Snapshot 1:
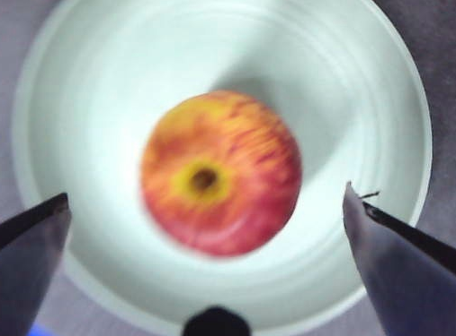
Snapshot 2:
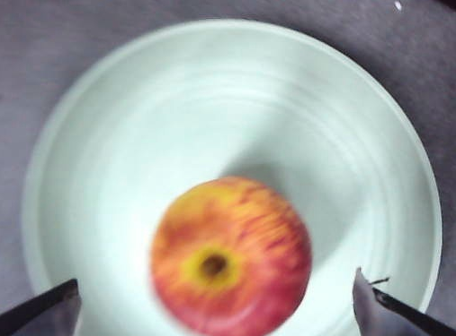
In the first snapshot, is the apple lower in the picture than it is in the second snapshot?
no
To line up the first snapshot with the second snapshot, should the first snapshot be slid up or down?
down
